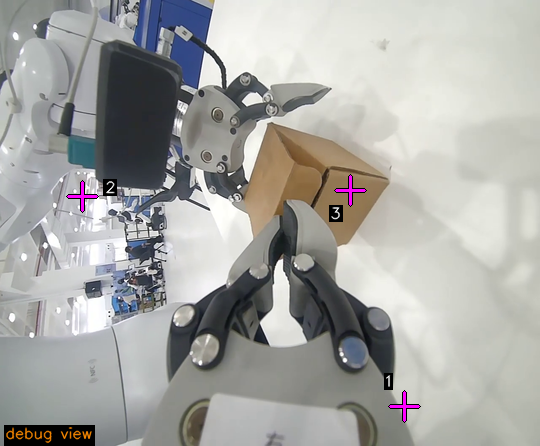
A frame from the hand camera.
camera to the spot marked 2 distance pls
435.0 cm.
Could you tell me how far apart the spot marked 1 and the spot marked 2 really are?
625.6 cm.
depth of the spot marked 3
15.8 cm.
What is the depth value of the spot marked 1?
16.8 cm.
